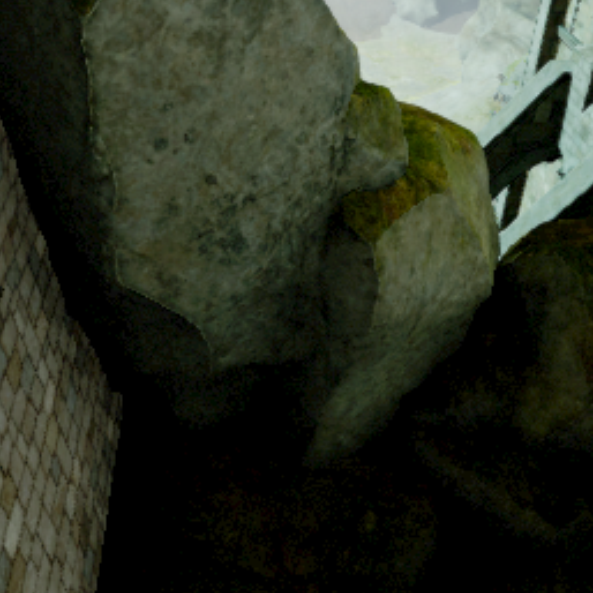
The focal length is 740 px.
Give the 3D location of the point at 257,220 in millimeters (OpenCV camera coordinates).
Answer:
(-472, -890, 8315)

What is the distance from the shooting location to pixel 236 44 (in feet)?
22.1

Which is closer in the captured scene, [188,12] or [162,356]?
[188,12]

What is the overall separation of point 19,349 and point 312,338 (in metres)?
3.76

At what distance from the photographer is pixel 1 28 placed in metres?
7.12

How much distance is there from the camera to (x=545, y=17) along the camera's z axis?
969 inches

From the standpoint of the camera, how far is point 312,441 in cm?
1147

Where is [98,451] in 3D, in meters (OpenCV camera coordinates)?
(-3.15, 2.33, 11.75)

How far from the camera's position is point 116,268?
768 centimetres

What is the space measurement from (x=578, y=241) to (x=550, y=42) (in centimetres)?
1505

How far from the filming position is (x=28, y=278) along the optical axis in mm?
9394

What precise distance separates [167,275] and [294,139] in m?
2.04

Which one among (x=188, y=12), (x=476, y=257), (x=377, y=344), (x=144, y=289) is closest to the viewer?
(x=188, y=12)

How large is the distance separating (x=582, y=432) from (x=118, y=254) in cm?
714

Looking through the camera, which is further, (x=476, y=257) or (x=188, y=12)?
(x=476, y=257)

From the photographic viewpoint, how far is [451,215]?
1008cm

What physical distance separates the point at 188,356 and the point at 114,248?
2632 mm

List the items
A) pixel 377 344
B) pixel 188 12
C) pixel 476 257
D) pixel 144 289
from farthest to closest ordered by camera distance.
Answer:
1. pixel 476 257
2. pixel 377 344
3. pixel 144 289
4. pixel 188 12

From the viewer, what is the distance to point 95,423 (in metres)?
11.8

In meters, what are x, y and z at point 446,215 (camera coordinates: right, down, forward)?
(1.87, -1.12, 9.99)

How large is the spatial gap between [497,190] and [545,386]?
13.3 m

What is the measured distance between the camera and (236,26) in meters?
6.64
